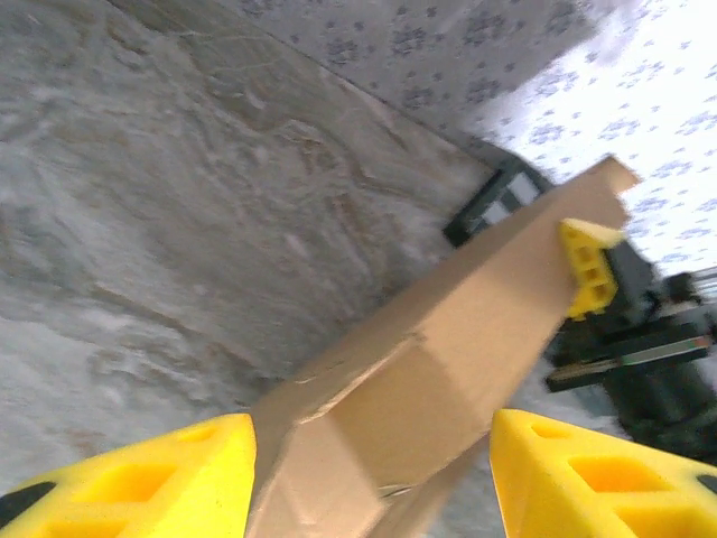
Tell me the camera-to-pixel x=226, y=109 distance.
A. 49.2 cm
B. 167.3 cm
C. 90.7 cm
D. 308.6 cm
A
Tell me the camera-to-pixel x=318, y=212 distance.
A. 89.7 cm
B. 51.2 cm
B
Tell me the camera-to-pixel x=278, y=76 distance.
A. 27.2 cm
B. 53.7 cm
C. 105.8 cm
B
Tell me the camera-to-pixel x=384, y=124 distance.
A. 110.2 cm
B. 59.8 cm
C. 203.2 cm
B
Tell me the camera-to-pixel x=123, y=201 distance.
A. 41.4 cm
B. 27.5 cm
A
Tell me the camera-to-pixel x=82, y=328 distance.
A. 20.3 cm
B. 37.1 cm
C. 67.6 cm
B
